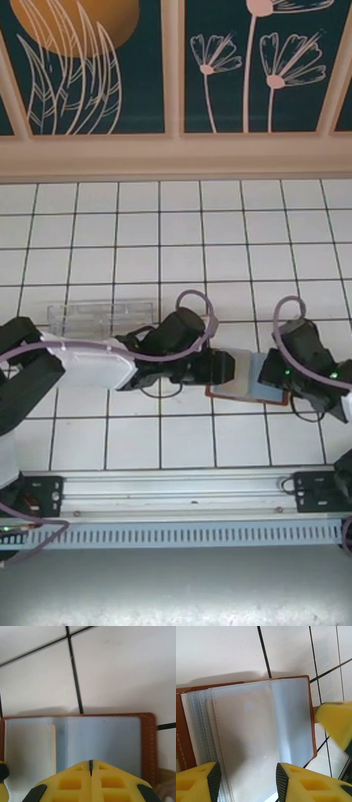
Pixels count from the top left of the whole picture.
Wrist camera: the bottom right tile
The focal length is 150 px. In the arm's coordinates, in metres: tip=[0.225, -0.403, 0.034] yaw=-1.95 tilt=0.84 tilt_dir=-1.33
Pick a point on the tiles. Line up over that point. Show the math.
Tiles: pixel (202, 655)
Going straight down, the gripper lands at: (237, 764)
Error right in the picture ~ -0.020 m
Error up in the picture ~ 0.074 m
Picture right, in the arm's axes = (cos(yaw), sin(yaw)) = (cos(-1.95), sin(-1.95)) = (-0.370, -0.929)
Picture up, in the arm's axes = (-sin(yaw), cos(yaw)) = (0.929, -0.370)
Move = error right * picture right + error up * picture up = -0.020 * (-0.370, -0.929) + 0.074 * (0.929, -0.370) = (0.076, -0.009) m
Target = tip + move = (0.225, -0.403) + (0.076, -0.009) = (0.301, -0.412) m
Distance to move = sqrt(0.076**2 + (-0.009)**2) = 0.077 m
Lined up already (within 0.02 m)? 0.077 >= 0.02, so no
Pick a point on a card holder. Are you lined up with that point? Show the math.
Card holder: pixel (247, 730)
Going straight down, the gripper lands at: (237, 764)
Error right in the picture ~ 0.008 m
Error up in the picture ~ 0.024 m
Picture right, in the arm's axes = (cos(yaw), sin(yaw)) = (cos(-1.95), sin(-1.95)) = (-0.370, -0.929)
Picture up, in the arm's axes = (-sin(yaw), cos(yaw)) = (0.929, -0.370)
Move = error right * picture right + error up * picture up = 0.008 * (-0.370, -0.929) + 0.024 * (0.929, -0.370) = (0.019, -0.016) m
Target = tip + move = (0.225, -0.403) + (0.019, -0.016) = (0.244, -0.419) m
Distance to move = sqrt(0.019**2 + (-0.016)**2) = 0.025 m
Lined up (within 0.02 m)? 0.025 >= 0.02, so no
